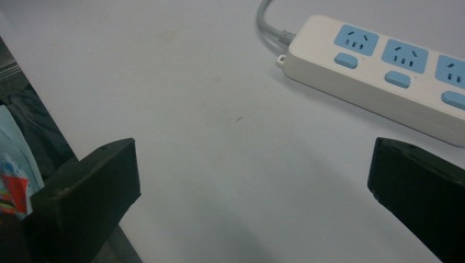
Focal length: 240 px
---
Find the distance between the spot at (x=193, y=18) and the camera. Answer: 280 millimetres
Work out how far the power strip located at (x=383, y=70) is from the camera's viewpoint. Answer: 197 millimetres
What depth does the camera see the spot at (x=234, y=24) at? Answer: 276 millimetres
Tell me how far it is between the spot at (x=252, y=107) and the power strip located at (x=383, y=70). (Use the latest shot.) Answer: 113 millimetres
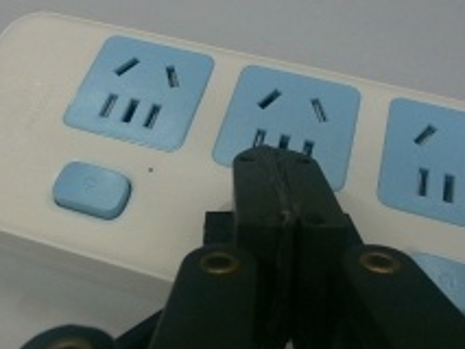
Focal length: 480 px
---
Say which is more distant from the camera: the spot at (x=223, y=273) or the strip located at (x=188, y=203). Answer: the strip located at (x=188, y=203)
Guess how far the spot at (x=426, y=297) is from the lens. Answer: 64 millimetres
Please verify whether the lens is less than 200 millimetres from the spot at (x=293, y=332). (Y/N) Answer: Y
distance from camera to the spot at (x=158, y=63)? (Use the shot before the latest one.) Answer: 242 millimetres
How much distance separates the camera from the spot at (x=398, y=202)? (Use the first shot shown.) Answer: 81 millimetres
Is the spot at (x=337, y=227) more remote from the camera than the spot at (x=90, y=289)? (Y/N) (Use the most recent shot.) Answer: N
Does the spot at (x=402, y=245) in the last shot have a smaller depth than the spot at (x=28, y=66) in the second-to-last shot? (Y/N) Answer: Y
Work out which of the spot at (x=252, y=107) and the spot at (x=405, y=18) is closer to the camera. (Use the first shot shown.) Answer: the spot at (x=252, y=107)
